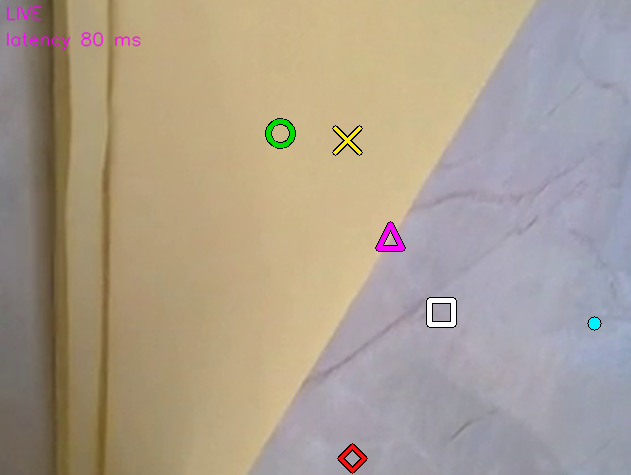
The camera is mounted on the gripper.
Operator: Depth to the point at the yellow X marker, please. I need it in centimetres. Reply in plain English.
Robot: The camera is 9.6cm from the point at the yellow X marker.
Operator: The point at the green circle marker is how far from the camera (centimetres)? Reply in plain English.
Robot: Somewhere near 8.6cm.
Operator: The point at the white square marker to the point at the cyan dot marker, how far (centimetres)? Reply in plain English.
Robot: Roughly 7.8cm in a straight line.
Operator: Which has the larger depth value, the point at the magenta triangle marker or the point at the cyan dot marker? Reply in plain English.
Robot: The point at the cyan dot marker lies farther out.
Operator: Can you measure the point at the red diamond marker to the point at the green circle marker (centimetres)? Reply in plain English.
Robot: It comes to 5.3cm.
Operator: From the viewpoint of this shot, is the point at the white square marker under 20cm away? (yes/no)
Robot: Yes.
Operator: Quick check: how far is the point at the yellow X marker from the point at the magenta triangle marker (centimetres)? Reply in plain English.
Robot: I'd say 1.8cm.
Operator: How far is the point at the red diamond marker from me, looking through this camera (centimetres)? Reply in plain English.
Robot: Close to 12.0cm.
